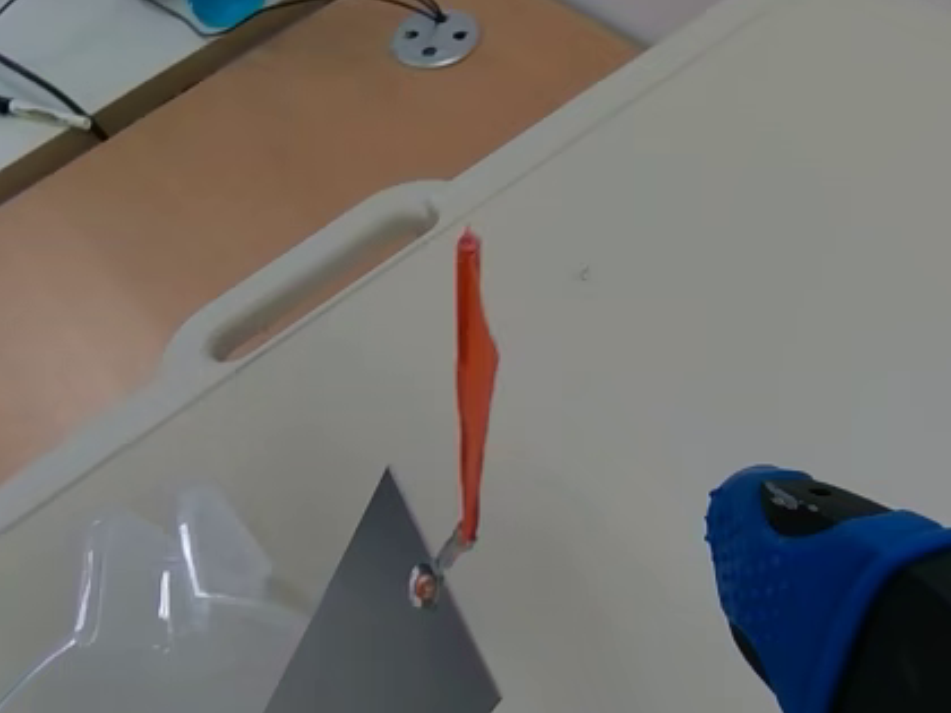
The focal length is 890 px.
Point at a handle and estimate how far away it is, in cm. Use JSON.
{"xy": [404, 209], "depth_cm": 35.7}
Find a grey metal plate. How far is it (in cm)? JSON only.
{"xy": [383, 693], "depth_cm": 14.1}
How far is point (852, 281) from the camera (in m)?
0.299
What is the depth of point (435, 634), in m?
0.130
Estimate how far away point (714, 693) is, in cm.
24.3
